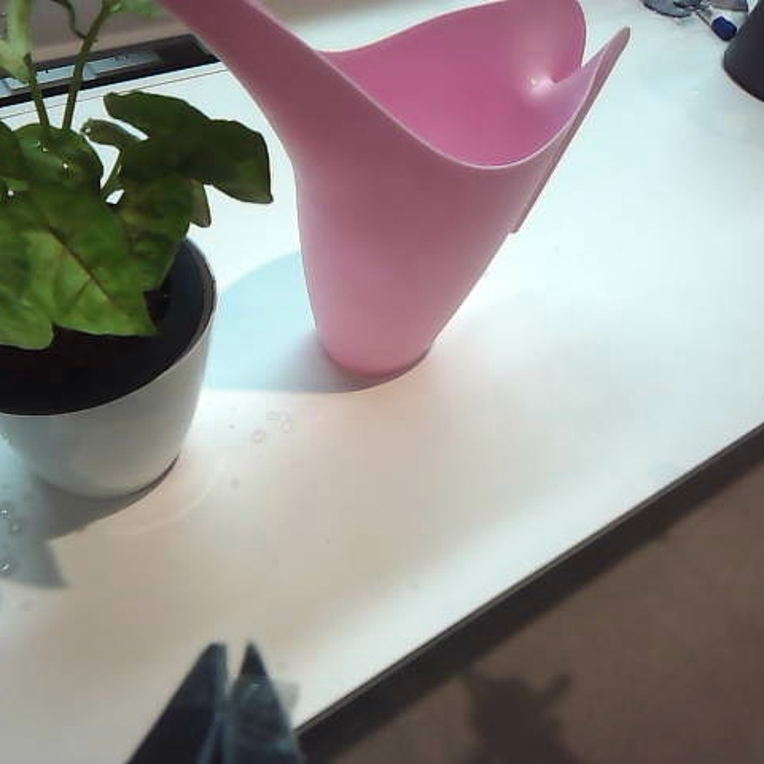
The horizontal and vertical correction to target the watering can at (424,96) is 7 centimeters right and 3 centimeters up.
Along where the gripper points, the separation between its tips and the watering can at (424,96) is 35 centimeters.
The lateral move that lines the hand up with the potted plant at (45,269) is 8 centimeters left.
